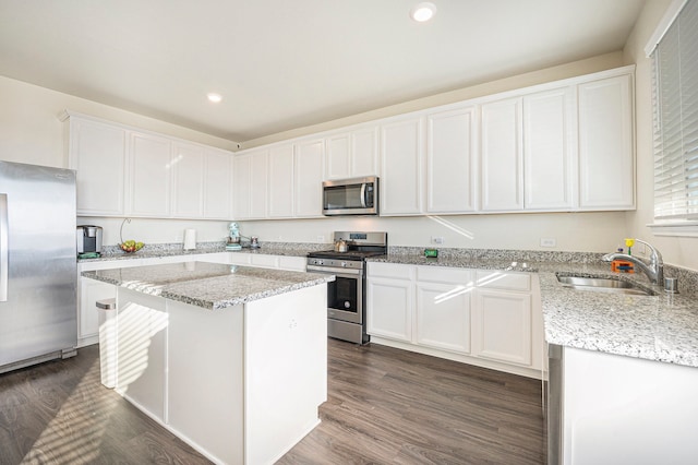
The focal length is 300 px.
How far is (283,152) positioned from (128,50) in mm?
2042

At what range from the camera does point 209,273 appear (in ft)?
6.69

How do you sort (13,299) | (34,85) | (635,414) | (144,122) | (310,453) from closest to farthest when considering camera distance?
1. (635,414)
2. (310,453)
3. (13,299)
4. (34,85)
5. (144,122)

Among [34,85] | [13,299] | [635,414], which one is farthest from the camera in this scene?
[34,85]

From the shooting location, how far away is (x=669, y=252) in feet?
5.60

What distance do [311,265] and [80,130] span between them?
9.42ft

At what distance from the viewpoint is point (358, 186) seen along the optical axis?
3.57m

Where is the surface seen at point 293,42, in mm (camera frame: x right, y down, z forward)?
(-446, -1543, 2465)

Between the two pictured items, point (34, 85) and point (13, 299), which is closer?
point (13, 299)

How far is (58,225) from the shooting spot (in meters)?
2.85

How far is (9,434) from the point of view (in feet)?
5.88

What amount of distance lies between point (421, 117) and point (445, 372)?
8.21 feet

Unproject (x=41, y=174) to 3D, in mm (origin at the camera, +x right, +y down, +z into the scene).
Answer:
(-2798, -532, 2771)

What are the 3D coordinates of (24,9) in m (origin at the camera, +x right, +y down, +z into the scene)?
(-2.26, -1.55, 2.12)

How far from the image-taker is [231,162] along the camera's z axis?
489cm

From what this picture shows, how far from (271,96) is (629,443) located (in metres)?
3.78

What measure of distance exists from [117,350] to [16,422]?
0.62 meters

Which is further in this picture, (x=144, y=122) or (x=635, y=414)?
(x=144, y=122)

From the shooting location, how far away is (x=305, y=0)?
2.02 meters

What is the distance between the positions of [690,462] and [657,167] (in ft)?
5.91

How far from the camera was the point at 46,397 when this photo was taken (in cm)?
219

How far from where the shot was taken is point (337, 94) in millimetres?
3420

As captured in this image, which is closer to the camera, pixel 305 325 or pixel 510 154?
pixel 305 325
